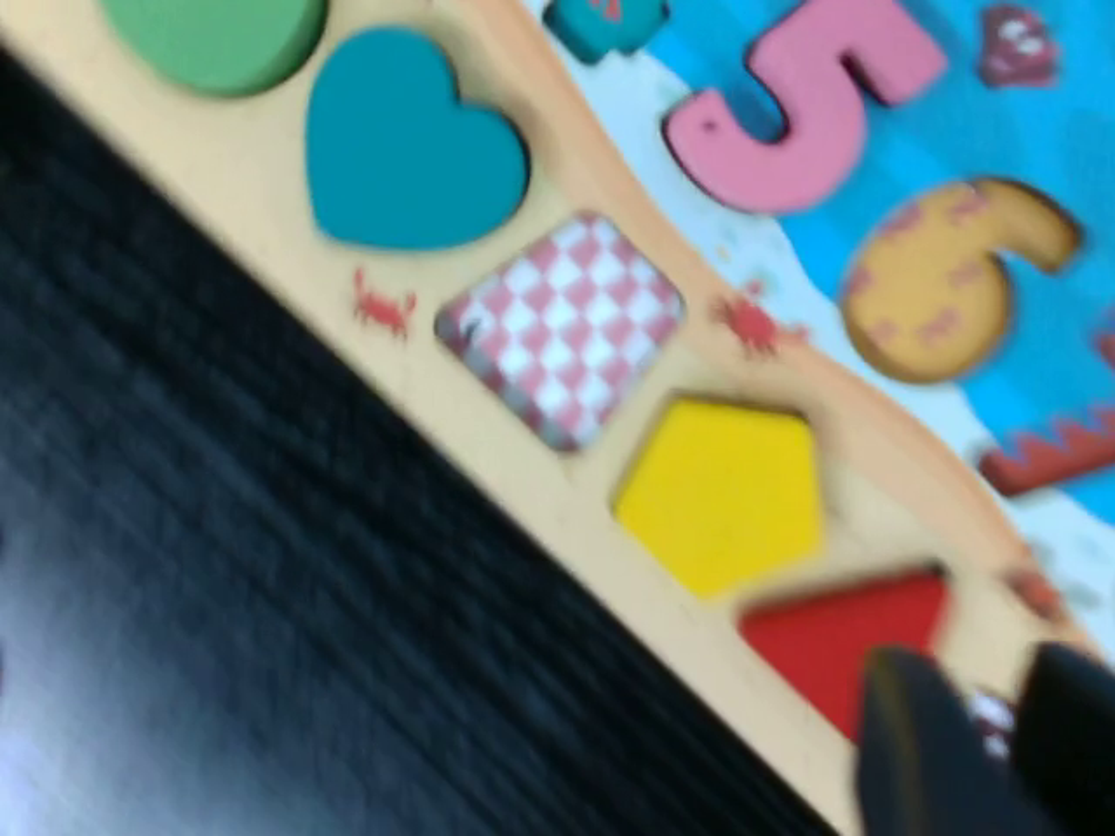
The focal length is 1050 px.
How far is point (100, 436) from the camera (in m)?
0.189
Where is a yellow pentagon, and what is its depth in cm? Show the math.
Position in the image: (723, 497)
Edges: (621, 483), (824, 518)
Apparent size = √((824 - 621)² + (518 - 483)²) = 206 px
Actual size ≈ 3.6 cm
Distance = focal length · actual size / apparent size = 1050 · 3.6 / 206 = 18.3 cm
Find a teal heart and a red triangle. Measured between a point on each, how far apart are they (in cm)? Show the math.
Teal heart: at (408, 148), depth ≈ 17.5 cm
Red triangle: at (838, 636), depth ≈ 19.2 cm
Difference across the image ≈ 11.3 cm
Depth difference = 19.2 - 17.5 = 1.7 cm
Total distance = √(difference across the image² + depth difference²) = √(11.3² + 1.7²) = 11.4 cm
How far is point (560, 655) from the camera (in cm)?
19.6
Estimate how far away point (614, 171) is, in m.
0.179
